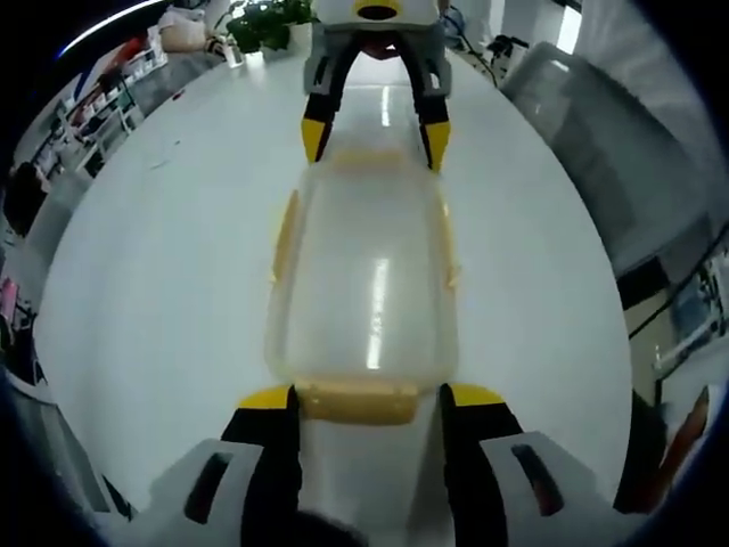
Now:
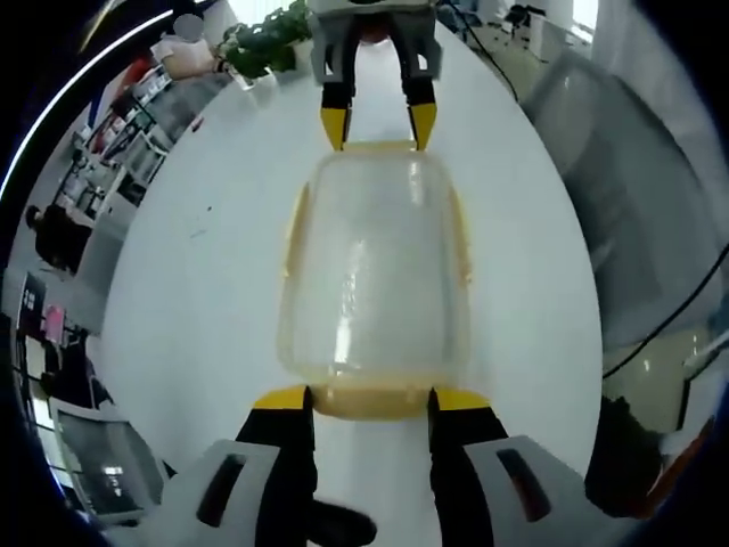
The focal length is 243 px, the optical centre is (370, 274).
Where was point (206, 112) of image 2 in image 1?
[186, 89]
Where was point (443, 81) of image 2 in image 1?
hidden
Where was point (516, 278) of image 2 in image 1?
[514, 186]
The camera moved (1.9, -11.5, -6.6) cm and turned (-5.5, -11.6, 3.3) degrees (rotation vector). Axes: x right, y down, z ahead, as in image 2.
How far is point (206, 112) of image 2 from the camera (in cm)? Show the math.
In image 1: (186, 89)
Lens distortion: too large to triangulate
Depth ~ 72.0 cm
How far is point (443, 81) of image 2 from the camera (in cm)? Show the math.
In image 1: hidden, so can't triangulate
Depth ~ 37.8 cm
